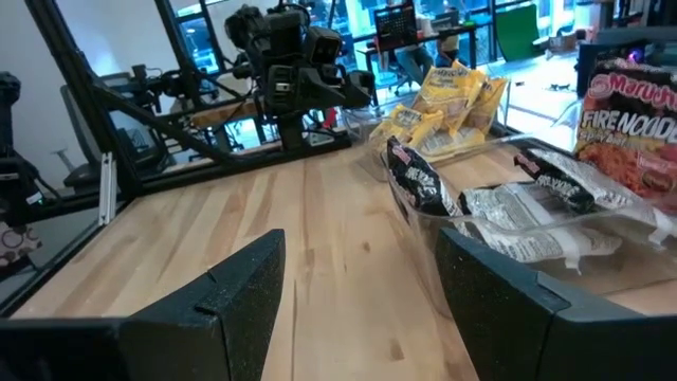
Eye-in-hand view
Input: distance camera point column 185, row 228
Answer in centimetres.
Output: 55.9 centimetres
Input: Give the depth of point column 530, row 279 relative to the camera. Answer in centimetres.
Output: 7.1 centimetres
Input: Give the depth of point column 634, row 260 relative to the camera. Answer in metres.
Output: 0.265 metres
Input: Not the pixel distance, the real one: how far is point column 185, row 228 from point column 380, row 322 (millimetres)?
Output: 389 millimetres
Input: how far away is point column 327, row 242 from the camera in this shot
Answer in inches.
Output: 16.7 inches
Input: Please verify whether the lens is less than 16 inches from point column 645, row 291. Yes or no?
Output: Yes
